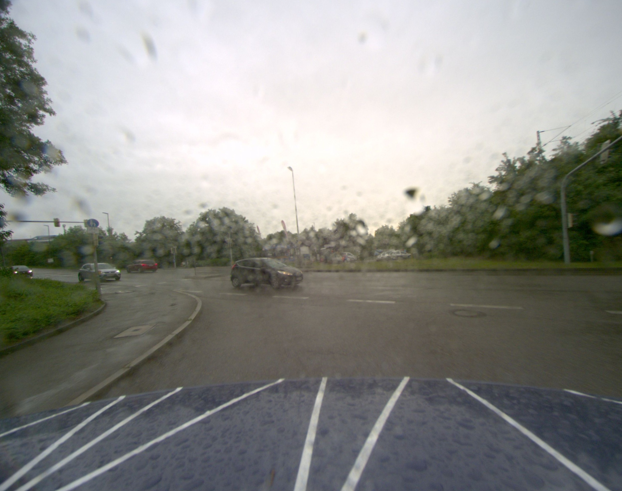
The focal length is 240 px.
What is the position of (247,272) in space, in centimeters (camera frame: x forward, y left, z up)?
(1199, 304, -135)

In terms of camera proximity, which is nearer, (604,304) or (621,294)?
(604,304)

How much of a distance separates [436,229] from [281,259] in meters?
22.8

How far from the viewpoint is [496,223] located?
19.7m

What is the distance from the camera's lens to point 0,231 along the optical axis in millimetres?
14873

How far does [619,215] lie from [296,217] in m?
24.1

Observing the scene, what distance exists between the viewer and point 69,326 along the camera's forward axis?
20.4 ft

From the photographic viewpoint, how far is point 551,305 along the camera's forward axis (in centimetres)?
619

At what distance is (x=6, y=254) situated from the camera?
61.3 ft

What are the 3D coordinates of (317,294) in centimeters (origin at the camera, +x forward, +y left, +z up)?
(1004, -29, -205)

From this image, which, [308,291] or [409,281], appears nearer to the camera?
[308,291]

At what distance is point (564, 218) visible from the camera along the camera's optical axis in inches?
558

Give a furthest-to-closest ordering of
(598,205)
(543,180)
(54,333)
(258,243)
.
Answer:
1. (258,243)
2. (543,180)
3. (598,205)
4. (54,333)

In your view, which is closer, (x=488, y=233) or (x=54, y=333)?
(x=54, y=333)

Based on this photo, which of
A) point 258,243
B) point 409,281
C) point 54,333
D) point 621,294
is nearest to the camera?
point 54,333

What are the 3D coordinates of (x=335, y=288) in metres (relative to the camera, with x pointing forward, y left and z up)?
(11.40, -1.18, -2.08)

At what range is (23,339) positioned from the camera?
5008 millimetres

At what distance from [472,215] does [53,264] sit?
86.6m

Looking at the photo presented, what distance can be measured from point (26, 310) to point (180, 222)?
220 feet

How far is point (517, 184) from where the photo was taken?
20.0 meters

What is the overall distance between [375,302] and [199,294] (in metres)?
8.14

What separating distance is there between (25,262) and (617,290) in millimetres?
114790

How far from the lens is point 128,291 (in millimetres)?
14044
